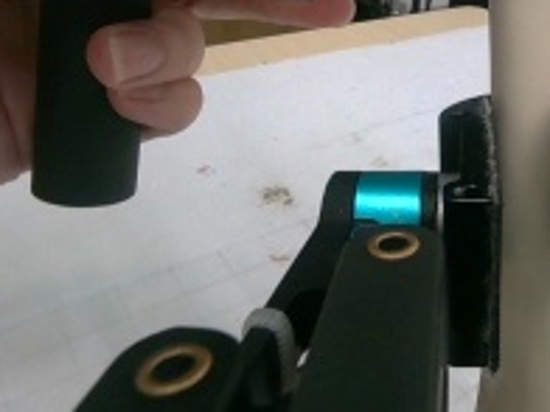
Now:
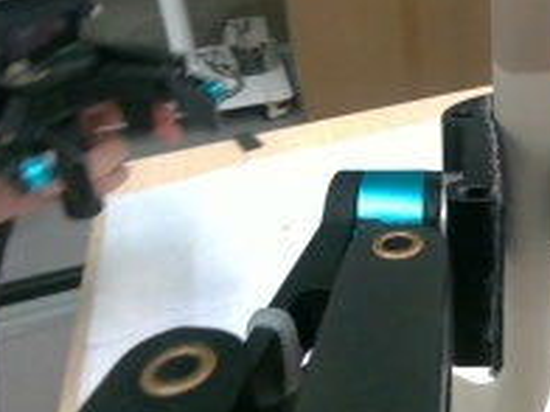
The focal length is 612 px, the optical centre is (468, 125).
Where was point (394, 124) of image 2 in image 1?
[298, 52]
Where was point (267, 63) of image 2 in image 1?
hidden
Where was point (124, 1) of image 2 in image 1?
out of view
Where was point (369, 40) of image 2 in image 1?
out of view
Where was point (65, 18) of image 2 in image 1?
out of view
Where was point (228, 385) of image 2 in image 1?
on the gripper
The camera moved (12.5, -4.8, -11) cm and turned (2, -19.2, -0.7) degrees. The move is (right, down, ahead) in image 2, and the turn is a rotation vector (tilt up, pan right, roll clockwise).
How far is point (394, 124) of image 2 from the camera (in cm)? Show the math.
In image 1: (298, 52)
Lens distortion: small
Corrected for the turn = (298, 52) rotated by (-2, 19.2, 0.7) degrees = (508, 75)
Parallax in x = 508 − 394 = 114 px
Pixels from centre = 508 − 468 = 40 px
Depth = (focal length × move right − pixels from centre × move ahead) / parallax = (612 × 12.5 − 40 × (-11)) / 114 = (7650 − (-440)) / 114 = 8090 / 114 = 71.0 cm
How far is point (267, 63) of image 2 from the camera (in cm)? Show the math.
In image 1: hidden, so can't triangulate
Depth ≈ 233.1 cm
